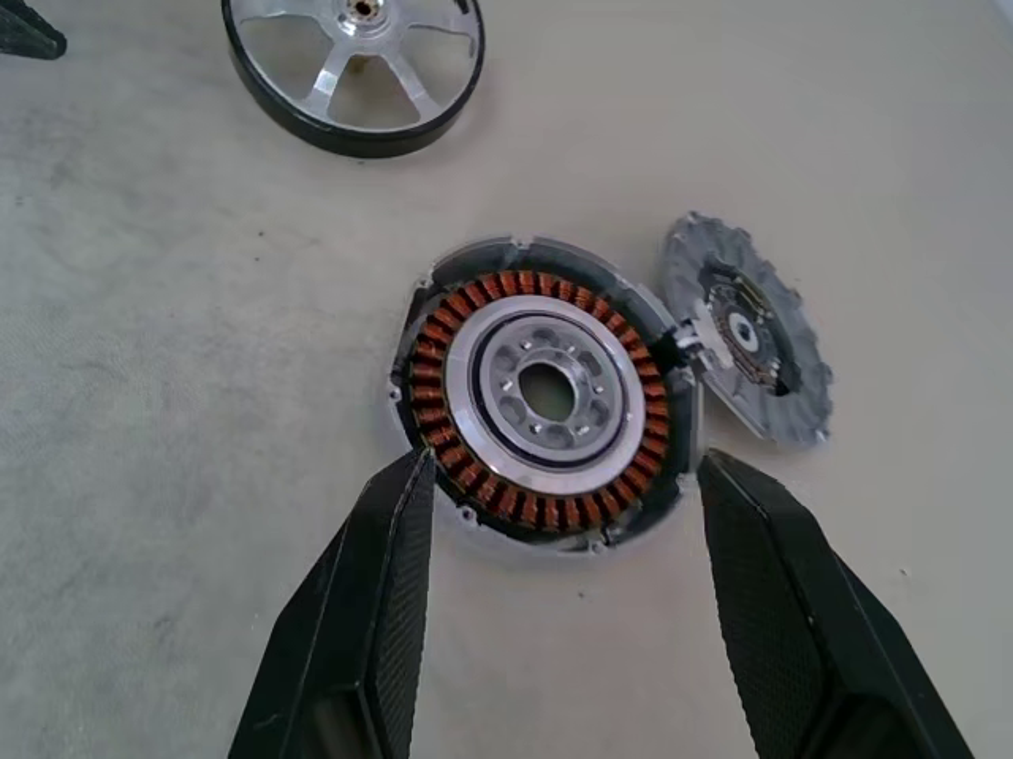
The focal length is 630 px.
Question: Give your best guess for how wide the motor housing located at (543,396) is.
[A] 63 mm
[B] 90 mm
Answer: [B]

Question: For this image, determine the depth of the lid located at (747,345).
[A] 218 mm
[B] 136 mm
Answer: [A]

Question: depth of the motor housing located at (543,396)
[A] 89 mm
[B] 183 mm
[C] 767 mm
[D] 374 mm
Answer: [B]

